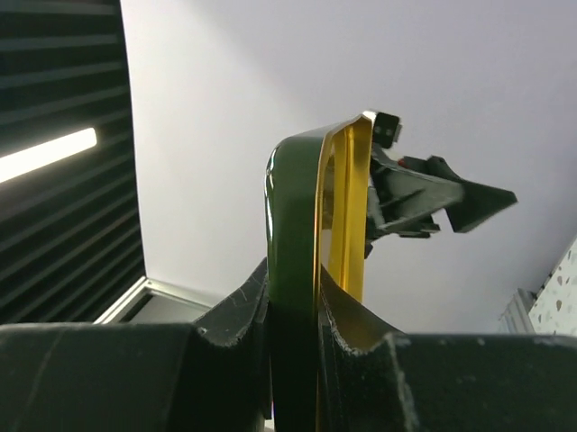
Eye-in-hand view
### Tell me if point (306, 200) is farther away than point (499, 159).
No

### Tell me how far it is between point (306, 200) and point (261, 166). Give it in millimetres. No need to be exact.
679

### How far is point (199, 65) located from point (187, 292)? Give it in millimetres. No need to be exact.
621

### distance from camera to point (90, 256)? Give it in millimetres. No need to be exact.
2168

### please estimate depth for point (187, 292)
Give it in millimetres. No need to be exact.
1020

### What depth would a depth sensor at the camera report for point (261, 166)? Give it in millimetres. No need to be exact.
758

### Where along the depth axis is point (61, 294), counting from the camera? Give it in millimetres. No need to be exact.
1972

